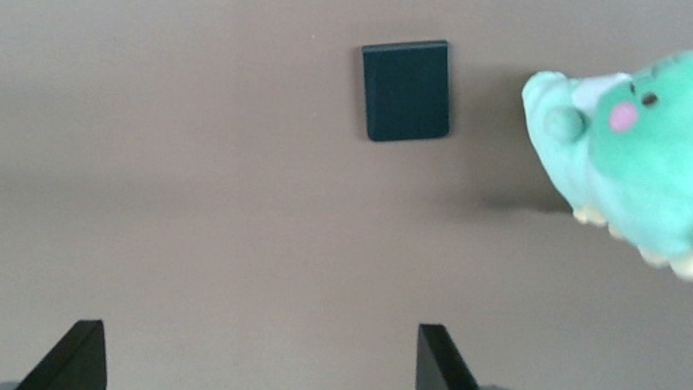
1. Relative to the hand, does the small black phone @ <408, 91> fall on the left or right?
right
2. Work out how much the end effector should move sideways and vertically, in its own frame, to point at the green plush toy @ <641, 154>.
20.8 cm to the right, 3.7 cm up
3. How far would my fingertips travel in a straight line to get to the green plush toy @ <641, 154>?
25.4 cm
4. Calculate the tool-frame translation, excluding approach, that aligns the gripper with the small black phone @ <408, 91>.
10.6 cm to the right, 7.0 cm up
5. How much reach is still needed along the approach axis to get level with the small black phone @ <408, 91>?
30.3 cm
